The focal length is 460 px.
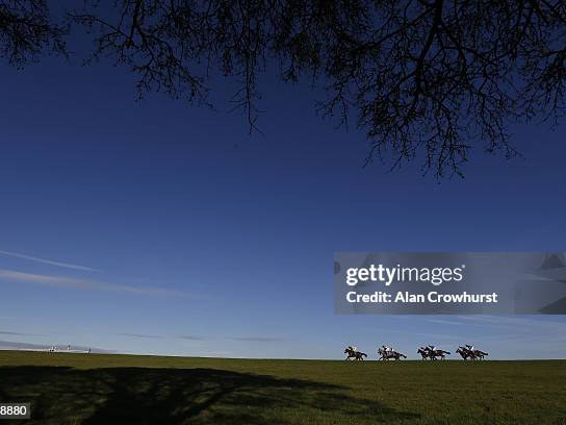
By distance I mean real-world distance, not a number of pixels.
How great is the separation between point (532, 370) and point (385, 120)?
27658 millimetres

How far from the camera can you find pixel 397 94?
7134 mm

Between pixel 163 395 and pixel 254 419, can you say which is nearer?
pixel 254 419

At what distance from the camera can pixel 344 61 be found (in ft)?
22.8

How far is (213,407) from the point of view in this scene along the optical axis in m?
12.0

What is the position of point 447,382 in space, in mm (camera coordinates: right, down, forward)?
(7230, 7460, 20305)

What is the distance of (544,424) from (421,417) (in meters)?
2.89

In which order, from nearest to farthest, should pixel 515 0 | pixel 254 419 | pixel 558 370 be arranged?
pixel 515 0, pixel 254 419, pixel 558 370

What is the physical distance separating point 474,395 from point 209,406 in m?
9.55

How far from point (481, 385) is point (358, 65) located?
16918 mm

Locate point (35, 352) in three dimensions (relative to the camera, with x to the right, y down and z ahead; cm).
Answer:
(-2613, 1479, 4833)

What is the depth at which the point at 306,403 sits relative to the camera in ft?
43.8

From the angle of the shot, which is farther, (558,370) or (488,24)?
(558,370)

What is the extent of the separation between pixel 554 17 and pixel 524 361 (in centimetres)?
4002

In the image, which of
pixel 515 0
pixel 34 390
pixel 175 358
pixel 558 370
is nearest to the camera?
pixel 515 0

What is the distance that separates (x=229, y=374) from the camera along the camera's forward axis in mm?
19955

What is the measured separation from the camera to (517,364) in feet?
119

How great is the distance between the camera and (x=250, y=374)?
70.1 ft

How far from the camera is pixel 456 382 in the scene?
66.8 ft

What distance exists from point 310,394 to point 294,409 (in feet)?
10.0

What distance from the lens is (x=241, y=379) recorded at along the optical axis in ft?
60.1

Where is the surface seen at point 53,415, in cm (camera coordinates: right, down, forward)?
(-541, 477, 1078)

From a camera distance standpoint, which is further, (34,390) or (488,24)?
(34,390)
